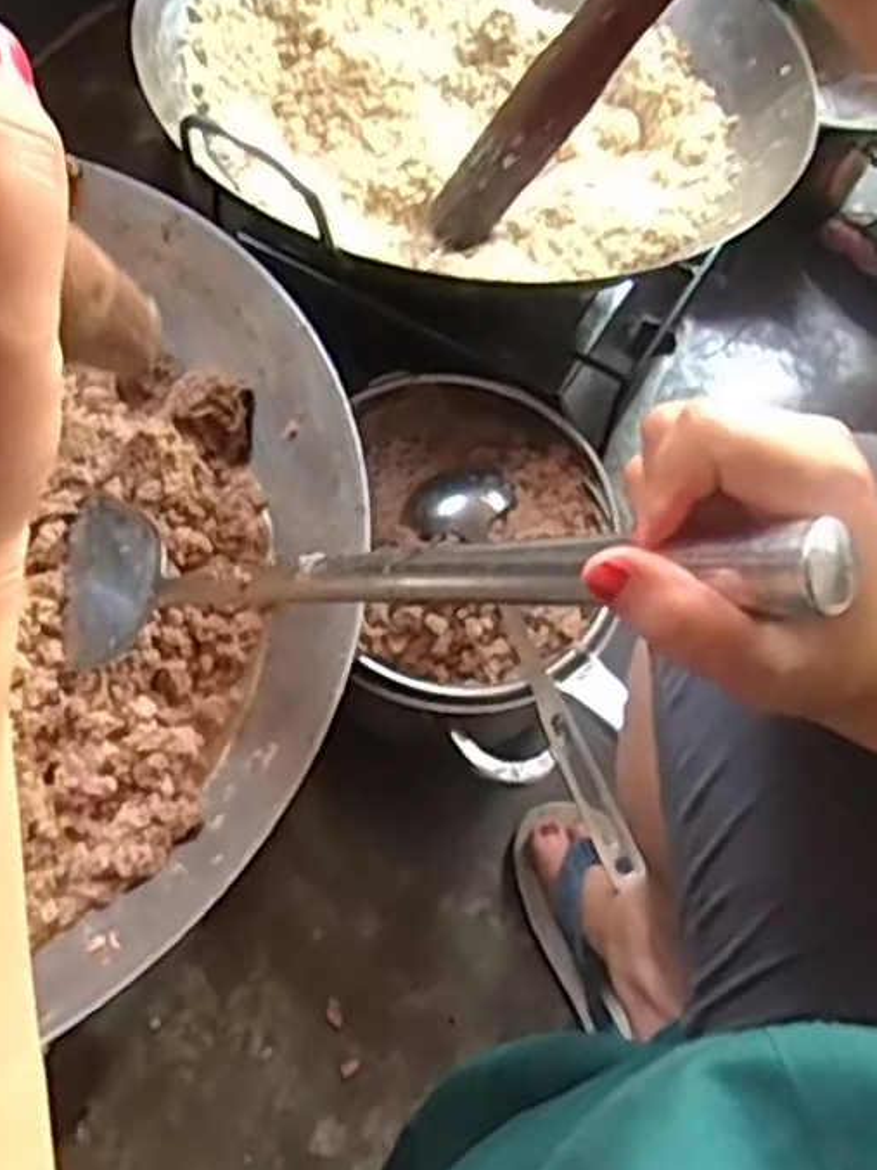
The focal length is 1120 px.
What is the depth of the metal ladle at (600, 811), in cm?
77.8
